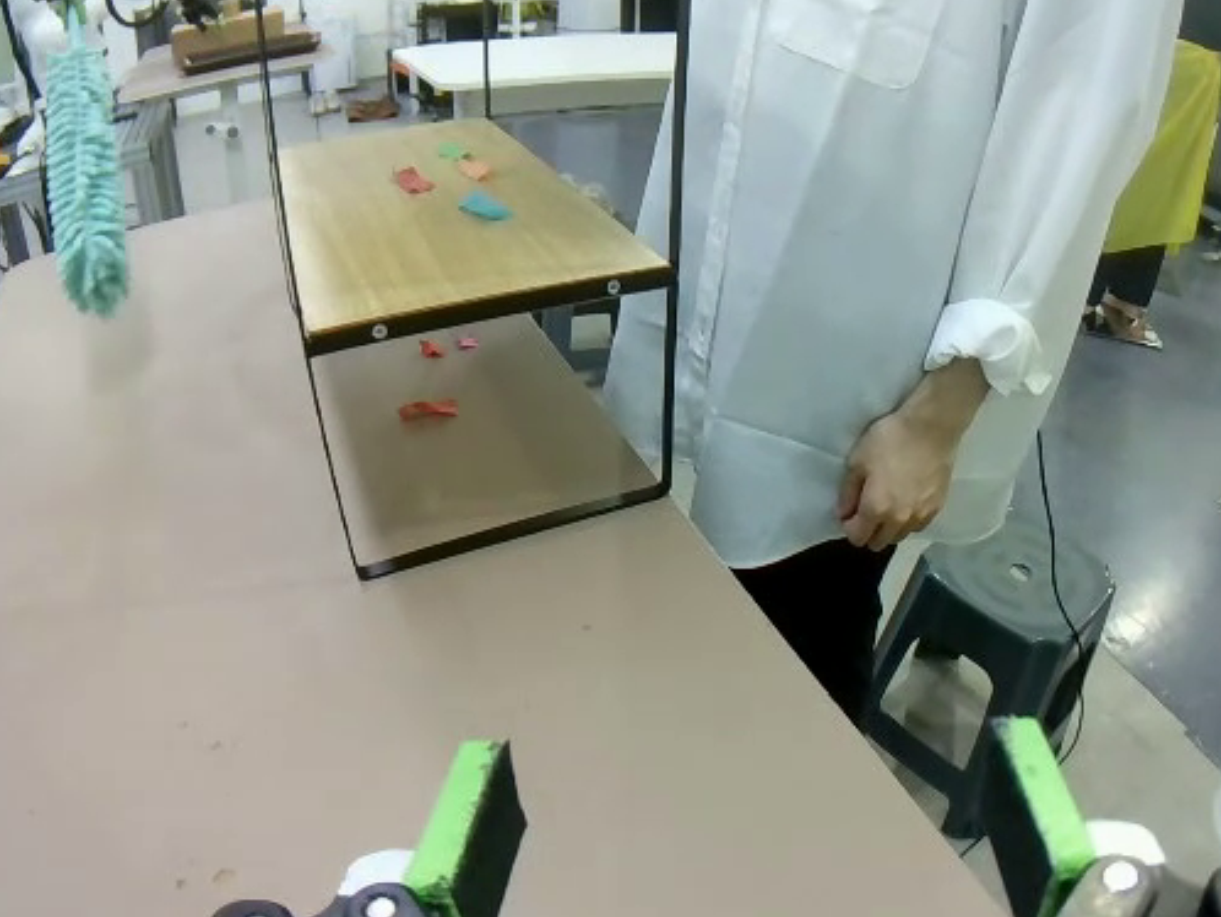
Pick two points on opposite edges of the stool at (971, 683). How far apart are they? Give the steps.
Physical span ≈ 45.0 cm
Opposite edges: (926, 780), (1044, 529)
Span in the image = √((1044 - 926)² + (780 - 529)²) = 277 px
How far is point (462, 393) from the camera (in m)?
0.673
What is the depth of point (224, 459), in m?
0.584
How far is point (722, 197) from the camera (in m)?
0.637
